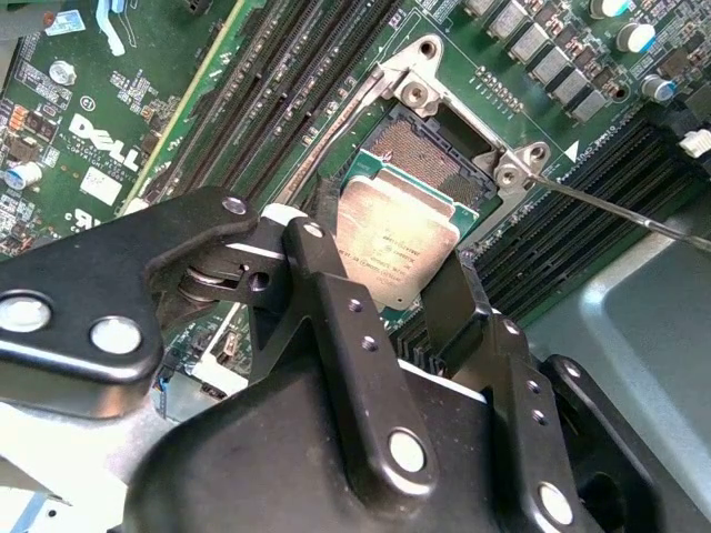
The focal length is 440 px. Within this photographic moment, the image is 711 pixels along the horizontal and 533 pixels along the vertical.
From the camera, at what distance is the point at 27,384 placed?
5.5cm

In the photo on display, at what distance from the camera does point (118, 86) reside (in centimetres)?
15.1

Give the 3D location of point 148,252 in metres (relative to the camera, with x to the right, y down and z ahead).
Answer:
(-0.037, -0.002, 0.078)

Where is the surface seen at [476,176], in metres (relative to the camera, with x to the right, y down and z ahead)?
(0.046, -0.033, 0.165)

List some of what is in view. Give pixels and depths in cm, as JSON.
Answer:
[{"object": "cpu", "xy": [389, 238], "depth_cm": 13.7}]

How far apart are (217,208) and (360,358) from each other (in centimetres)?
5.1

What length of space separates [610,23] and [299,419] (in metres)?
0.154

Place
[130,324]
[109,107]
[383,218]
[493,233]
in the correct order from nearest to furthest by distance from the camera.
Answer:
[130,324], [383,218], [109,107], [493,233]

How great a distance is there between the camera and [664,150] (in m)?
0.158

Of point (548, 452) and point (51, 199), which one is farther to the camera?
point (51, 199)

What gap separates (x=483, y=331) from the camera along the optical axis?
115mm

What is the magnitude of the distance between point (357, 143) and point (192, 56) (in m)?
0.063

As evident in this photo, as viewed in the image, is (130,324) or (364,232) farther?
(364,232)

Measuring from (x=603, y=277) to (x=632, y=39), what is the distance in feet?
0.316

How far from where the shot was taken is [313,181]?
0.550 ft

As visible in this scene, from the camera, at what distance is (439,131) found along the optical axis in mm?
158

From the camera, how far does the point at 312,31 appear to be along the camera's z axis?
0.140 m

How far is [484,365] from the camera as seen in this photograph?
102 millimetres
